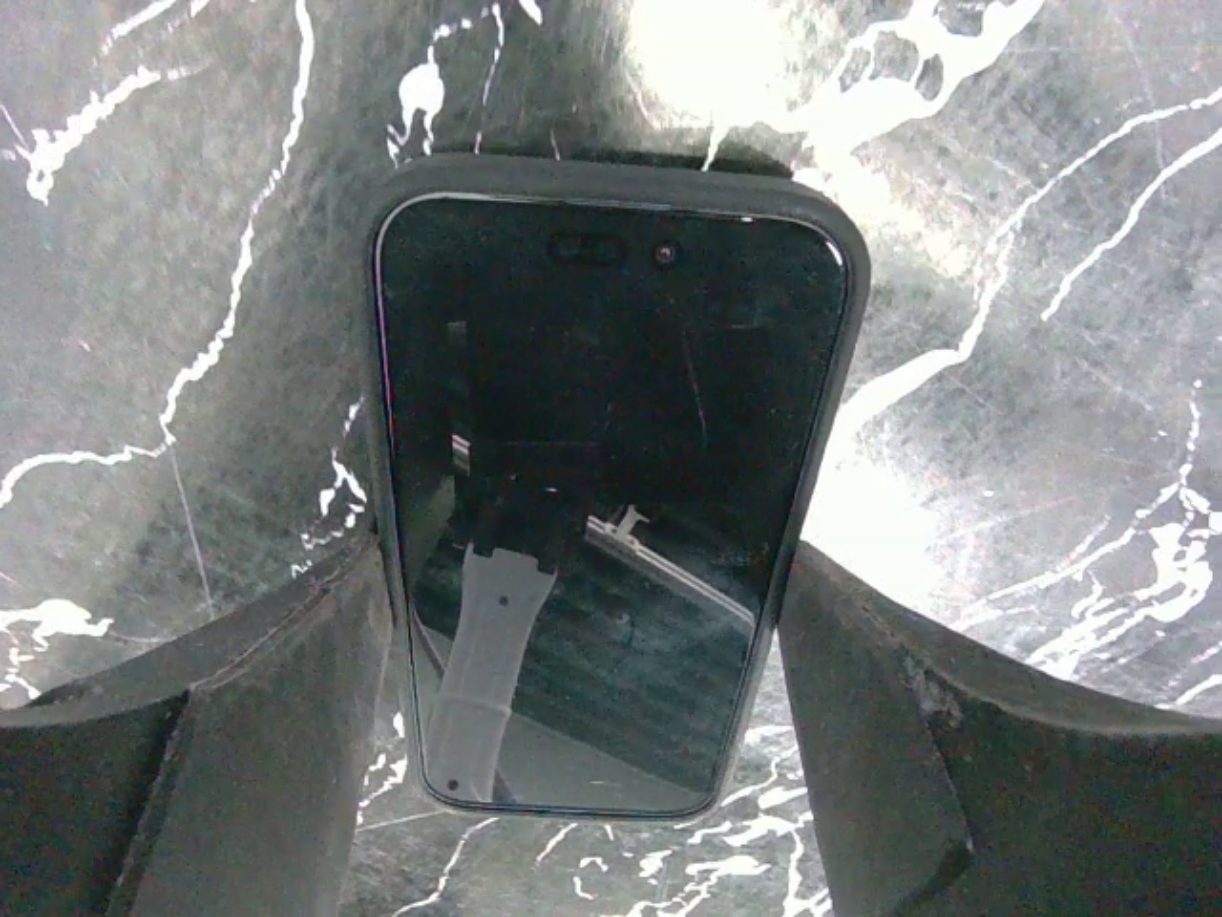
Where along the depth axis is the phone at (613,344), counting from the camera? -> 11.6 cm
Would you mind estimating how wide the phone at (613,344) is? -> 7.6 cm
